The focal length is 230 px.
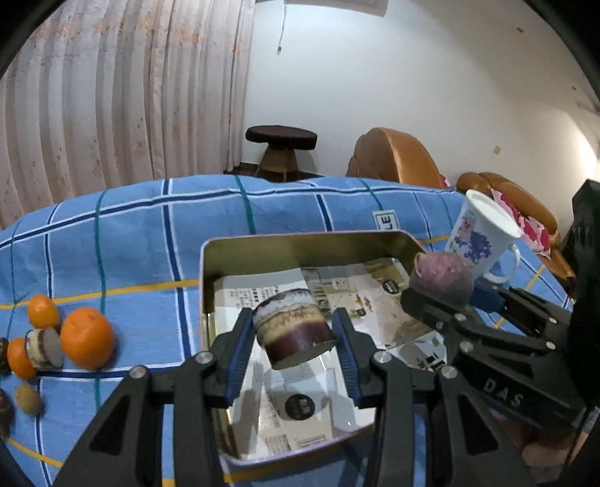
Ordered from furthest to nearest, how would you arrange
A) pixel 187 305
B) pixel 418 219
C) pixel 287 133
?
pixel 287 133 → pixel 418 219 → pixel 187 305

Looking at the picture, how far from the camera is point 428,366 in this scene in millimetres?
146

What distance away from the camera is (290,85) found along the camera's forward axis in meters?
1.808

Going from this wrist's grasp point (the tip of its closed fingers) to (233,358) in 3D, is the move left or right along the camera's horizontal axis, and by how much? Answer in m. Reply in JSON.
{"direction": "left", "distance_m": 0.022}

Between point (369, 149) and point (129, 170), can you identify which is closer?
point (129, 170)

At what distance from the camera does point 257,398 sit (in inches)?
4.92

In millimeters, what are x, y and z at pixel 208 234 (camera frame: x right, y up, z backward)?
(-77, 20, -196)

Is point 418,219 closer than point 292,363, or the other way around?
point 292,363

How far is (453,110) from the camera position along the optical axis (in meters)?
1.598

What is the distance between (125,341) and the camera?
13.2 cm

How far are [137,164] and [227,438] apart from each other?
1.279m

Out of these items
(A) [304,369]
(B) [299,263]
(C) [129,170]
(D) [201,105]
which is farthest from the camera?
(D) [201,105]

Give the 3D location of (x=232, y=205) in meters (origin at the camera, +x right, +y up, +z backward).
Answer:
(-0.056, 0.046, -0.203)

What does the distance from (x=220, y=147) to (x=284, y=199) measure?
192.7 cm

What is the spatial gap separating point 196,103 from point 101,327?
1.723 meters

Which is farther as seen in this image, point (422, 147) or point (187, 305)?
point (422, 147)

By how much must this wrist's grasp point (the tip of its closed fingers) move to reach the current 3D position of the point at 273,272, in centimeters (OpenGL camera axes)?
(-1.8, 2.0, -8.0)

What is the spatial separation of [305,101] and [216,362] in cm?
241.5

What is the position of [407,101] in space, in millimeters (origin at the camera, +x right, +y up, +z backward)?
(1143, 1547, -1691)

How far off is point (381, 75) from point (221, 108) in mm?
1540

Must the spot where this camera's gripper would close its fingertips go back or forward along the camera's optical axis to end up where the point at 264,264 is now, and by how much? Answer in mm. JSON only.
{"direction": "forward", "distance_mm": 70}

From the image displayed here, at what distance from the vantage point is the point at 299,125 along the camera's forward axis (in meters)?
2.071

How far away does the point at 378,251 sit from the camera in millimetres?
233

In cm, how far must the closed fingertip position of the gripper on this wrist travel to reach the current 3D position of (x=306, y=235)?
8.2

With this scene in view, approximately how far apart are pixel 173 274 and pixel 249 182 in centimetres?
12.1

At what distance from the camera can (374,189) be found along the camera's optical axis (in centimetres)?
26.7

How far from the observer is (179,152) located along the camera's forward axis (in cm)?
128.8
